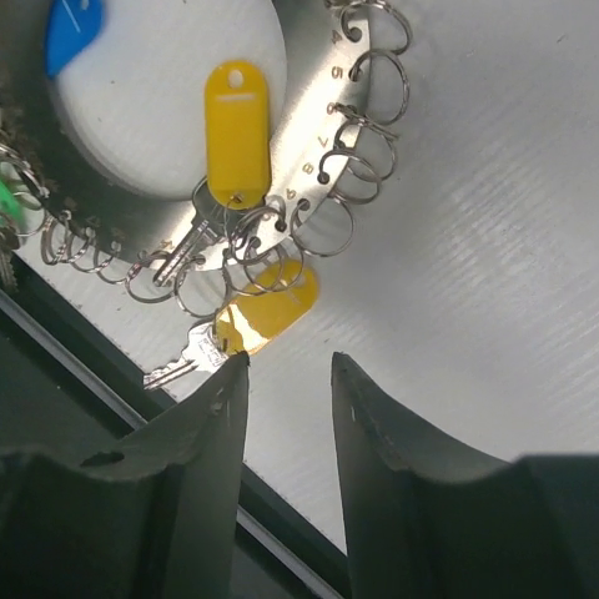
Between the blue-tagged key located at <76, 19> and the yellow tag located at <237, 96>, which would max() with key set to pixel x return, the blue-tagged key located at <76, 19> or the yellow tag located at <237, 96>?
The yellow tag
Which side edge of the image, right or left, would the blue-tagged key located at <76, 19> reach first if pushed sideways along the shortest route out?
Left
